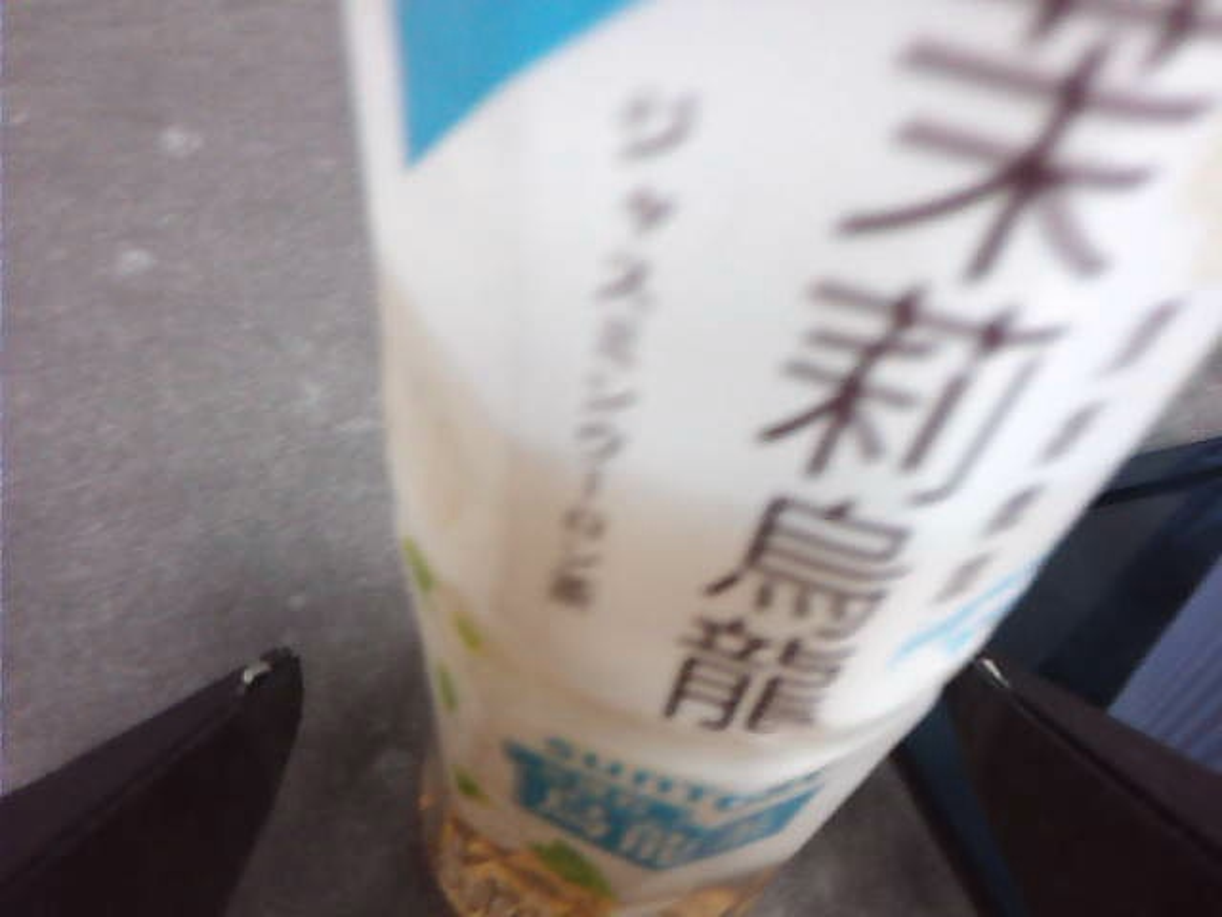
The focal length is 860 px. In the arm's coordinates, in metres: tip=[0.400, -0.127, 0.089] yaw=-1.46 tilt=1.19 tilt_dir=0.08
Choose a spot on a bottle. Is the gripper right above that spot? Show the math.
Bottle: pixel (787, 306)
Spot straight below the gripper: (602, 856)
Gap right in the image ≈ 0.001 m
Gap up in the image ≈ -0.032 m (measured in the arm's xy plane; from this camera angle, the point appears above the landing spot)
Image right, in the arm's axes = (cos(yaw), sin(yaw)) = (cos(-1.46), sin(-1.46)) = (0.111, -0.994)
Image up, in the arm's axes = (-sin(yaw), cos(yaw)) = (0.994, 0.111)
Move = gap right × image right + gap up × image up = 0.001 × (0.111, -0.994) + (-0.032) × (0.994, 0.111) = (-0.032, -0.005) m
Goal = tip + move = (0.400, -0.127) + (-0.032, -0.005) = (0.368, -0.132) m
Length of the move = √((-0.032)² + (-0.005)²) = 0.032 m
Lined up (within 0.02 m)? 0.032 ≥ 0.02, so no
